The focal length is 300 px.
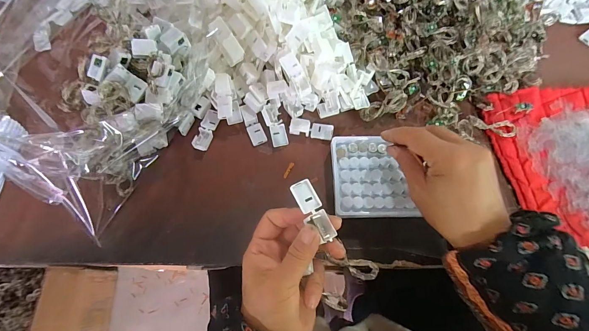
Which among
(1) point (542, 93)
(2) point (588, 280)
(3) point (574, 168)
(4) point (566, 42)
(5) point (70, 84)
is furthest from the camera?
(4) point (566, 42)

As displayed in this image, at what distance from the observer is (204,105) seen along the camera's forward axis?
381mm

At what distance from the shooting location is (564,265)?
8.85 inches

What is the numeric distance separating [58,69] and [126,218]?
0.176m

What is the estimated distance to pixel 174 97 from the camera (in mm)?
337

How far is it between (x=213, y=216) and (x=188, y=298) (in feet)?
2.455

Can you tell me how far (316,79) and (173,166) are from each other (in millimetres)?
205

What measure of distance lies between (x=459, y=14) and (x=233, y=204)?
0.379 metres

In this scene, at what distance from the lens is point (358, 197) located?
13.17 inches

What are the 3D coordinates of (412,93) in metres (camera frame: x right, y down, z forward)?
(0.153, -0.094, 0.396)

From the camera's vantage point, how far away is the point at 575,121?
1.259 feet

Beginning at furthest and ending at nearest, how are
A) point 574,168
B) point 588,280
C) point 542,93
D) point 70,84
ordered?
point 542,93
point 574,168
point 70,84
point 588,280

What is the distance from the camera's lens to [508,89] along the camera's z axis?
1.321 ft

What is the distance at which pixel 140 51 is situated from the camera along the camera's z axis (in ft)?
1.079

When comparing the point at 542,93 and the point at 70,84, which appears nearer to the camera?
the point at 70,84

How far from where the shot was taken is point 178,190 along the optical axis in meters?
0.355

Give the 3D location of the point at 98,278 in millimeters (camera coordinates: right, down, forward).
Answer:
(-594, 342, 878)

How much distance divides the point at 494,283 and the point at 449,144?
0.374 ft

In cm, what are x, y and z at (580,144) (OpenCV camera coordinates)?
(34.5, -2.5, 37.2)

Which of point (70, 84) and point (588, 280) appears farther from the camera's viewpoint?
point (70, 84)

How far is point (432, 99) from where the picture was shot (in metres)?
0.391

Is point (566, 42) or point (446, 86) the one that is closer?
point (446, 86)

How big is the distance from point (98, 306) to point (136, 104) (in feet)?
2.731
